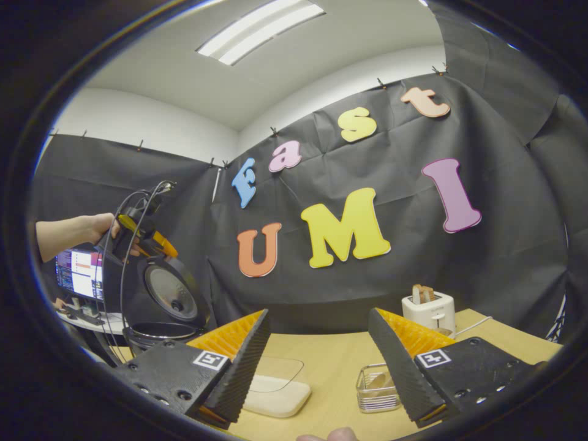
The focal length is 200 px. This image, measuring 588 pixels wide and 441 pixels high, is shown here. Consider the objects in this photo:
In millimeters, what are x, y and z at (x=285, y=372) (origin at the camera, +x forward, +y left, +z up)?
(432, 43, -505)

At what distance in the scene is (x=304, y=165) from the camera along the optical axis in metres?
1.062

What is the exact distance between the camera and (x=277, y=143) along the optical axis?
1.282 m

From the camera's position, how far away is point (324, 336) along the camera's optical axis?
2.377 feet

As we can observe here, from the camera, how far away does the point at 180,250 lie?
1237 mm

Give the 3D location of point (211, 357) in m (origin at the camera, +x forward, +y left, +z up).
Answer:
(0.070, 0.044, -0.073)

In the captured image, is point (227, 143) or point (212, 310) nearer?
point (212, 310)

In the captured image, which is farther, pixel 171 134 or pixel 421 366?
pixel 171 134

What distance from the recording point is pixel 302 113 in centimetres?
197.0

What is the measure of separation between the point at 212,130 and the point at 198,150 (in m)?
0.555

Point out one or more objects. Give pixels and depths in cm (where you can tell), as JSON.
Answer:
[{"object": "white toaster", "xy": [429, 312], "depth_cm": 36.1}, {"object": "lit screen", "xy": [79, 272]}, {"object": "rice cooker", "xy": [162, 306]}, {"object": "wooden table", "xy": [330, 367], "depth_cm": 42.9}, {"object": "clear holder", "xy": [378, 387]}, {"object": "pale flat block", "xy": [276, 395]}]

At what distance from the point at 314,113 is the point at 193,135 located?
5.821ft

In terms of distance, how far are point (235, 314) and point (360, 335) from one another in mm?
780

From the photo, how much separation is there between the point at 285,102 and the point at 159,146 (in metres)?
1.673

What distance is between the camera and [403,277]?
2.032 ft

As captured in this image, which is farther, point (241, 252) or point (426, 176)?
point (241, 252)

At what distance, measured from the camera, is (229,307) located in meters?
1.115

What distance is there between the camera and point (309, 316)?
0.800 meters
